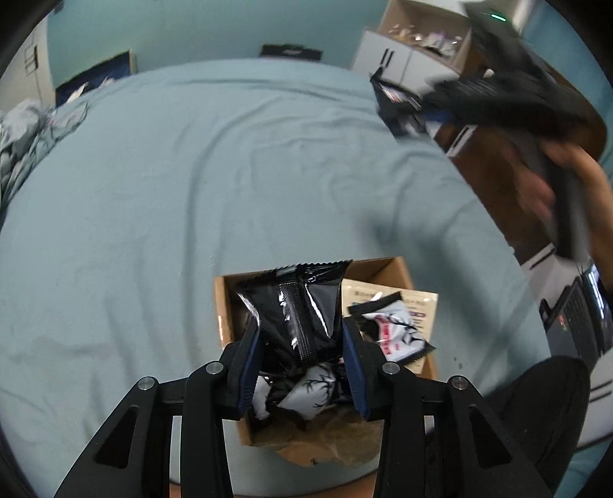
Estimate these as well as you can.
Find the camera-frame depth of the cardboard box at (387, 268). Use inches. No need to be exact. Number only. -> 9
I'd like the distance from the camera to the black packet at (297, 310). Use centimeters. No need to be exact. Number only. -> 11
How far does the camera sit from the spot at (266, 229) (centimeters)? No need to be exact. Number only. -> 29
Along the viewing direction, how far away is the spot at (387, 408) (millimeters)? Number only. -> 61
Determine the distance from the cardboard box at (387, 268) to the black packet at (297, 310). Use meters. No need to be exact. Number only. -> 0.16
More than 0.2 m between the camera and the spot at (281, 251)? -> yes
